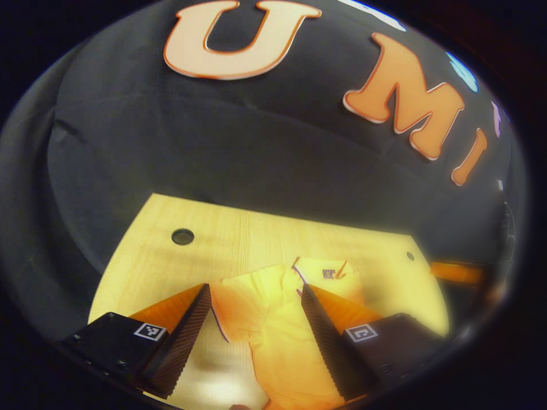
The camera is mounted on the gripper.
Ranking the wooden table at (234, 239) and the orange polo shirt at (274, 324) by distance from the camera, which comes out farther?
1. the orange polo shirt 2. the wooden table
2. the wooden table
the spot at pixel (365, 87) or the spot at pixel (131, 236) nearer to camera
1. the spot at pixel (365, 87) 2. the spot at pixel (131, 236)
1. the spot at pixel (365, 87)
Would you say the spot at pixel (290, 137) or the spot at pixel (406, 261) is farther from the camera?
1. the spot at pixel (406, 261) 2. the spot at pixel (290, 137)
1. the spot at pixel (406, 261)
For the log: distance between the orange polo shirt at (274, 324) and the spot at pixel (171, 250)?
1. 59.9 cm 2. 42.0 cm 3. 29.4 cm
3. 29.4 cm
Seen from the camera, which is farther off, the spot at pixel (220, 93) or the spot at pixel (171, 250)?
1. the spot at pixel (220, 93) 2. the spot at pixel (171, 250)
2. the spot at pixel (171, 250)
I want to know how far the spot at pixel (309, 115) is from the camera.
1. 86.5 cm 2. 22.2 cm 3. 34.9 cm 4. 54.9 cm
3. 34.9 cm
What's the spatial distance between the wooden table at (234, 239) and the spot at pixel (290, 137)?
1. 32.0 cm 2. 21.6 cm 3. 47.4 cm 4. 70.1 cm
1. 32.0 cm
